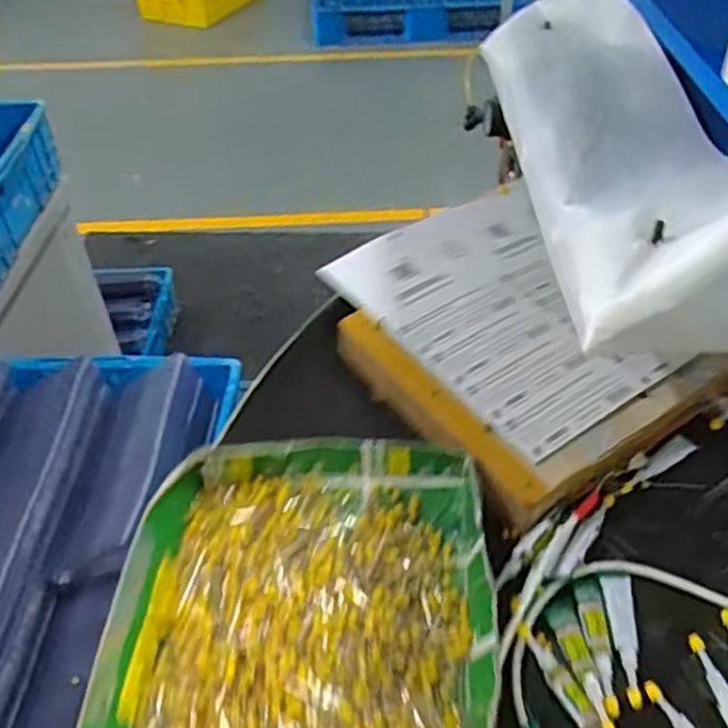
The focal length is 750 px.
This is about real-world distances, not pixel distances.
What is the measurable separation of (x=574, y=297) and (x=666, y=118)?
18.8 centimetres

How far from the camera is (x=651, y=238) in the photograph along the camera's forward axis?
16.47 inches

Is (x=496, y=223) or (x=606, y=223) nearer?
(x=606, y=223)

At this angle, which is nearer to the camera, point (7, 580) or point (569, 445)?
point (569, 445)

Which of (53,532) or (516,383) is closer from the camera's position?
(516,383)

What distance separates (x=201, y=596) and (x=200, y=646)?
0.03 m

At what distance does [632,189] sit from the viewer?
460 millimetres

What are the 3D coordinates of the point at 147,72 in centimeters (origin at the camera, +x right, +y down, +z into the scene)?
(-55.1, -74.2, 189.4)

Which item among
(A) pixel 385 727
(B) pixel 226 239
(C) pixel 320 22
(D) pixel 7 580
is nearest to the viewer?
(A) pixel 385 727

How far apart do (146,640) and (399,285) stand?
0.32 meters

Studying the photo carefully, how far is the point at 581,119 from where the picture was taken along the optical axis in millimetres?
537

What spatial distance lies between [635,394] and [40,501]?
0.50m

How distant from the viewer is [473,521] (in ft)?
1.61

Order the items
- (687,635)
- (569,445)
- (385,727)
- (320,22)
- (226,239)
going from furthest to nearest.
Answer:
(320,22)
(226,239)
(569,445)
(687,635)
(385,727)

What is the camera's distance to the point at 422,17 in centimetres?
246.5

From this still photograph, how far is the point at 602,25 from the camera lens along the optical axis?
2.008ft

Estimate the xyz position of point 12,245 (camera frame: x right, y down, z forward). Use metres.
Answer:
(-0.432, -0.148, 0.937)

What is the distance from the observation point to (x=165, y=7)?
1.95m

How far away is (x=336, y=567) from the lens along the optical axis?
1.525 feet

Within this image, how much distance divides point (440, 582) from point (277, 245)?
142.4cm

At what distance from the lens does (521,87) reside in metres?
0.61

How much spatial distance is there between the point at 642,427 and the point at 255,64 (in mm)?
1763

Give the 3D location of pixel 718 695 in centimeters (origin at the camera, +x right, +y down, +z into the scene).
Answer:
(19.7, 18.4, 42.4)
